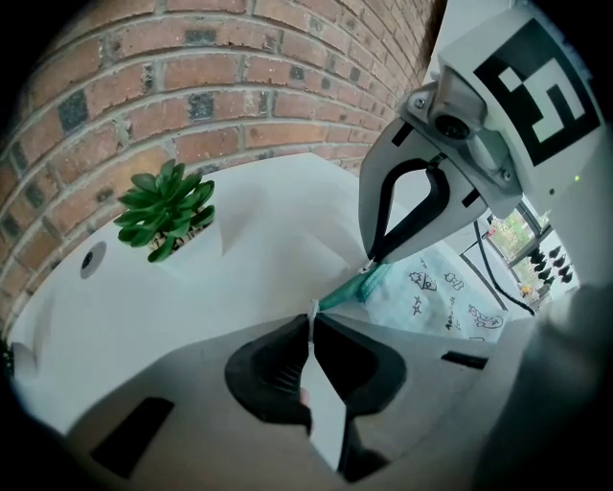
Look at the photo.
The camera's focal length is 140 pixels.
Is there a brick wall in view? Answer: Yes, there is
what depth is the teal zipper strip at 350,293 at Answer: 11.6 cm.
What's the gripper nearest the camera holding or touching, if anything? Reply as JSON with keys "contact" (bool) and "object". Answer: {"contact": true, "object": "teal edge of a translucent printed bag"}
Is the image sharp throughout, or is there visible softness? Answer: Somewhat soft overall
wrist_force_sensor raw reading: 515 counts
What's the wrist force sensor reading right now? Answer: 515 counts
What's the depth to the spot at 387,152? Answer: 8.3 cm.
